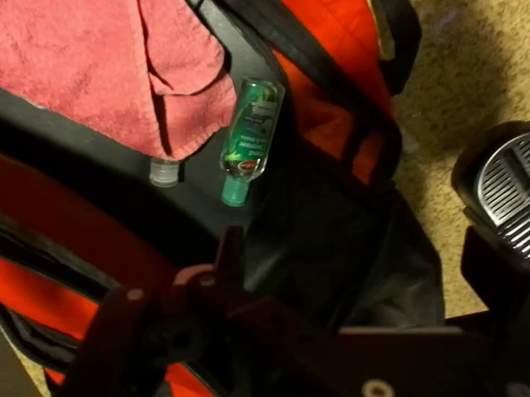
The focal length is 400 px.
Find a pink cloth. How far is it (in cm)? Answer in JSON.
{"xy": [59, 50], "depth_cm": 25.5}
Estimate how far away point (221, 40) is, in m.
0.32
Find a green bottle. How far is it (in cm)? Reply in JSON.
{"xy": [251, 130], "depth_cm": 33.5}
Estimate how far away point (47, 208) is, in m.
0.25
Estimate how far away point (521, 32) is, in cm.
36.6
